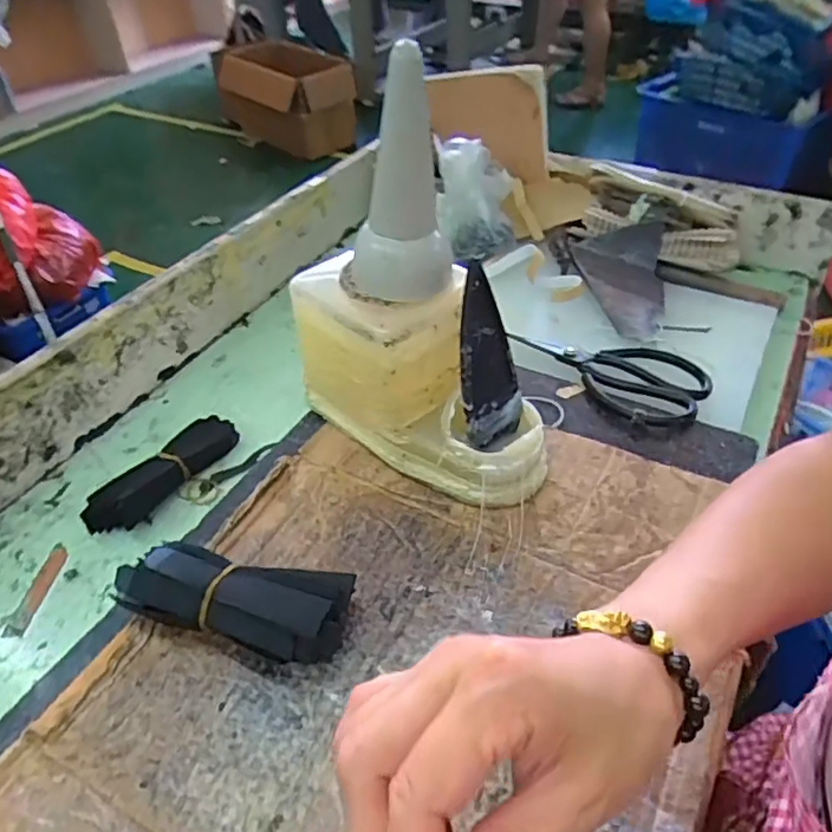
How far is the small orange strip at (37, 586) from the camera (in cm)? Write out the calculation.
Endpoints: (67, 550), (3, 635)
Real span ≈ 7.7 cm
Span in the image = sqrt((67 - 3)^2 + (635 - 550)^2) = 106 px
Focal length ≈ 680 px
Depth = focal length * real span / span in the image = 680 * 7.7 / 106 = 49.4 cm
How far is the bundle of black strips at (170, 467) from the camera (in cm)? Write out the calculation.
Endpoints: (86, 529), (234, 424)
Real span ≈ 14.6 cm
Span in the image = sqrt((234 - 86)^2 + (529 - 424)^2) = 181 px
Depth = focal length * real span / span in the image = 680 * 14.6 / 181 = 54.9 cm
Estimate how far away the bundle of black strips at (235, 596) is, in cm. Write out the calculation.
Endpoints: (114, 581), (345, 624)
Real span ≈ 14.1 cm
Span in the image = sqrt((345 - 114)^2 + (624 - 581)^2) = 235 px
Depth = focal length * real span / span in the image = 680 * 14.1 / 235 = 40.8 cm
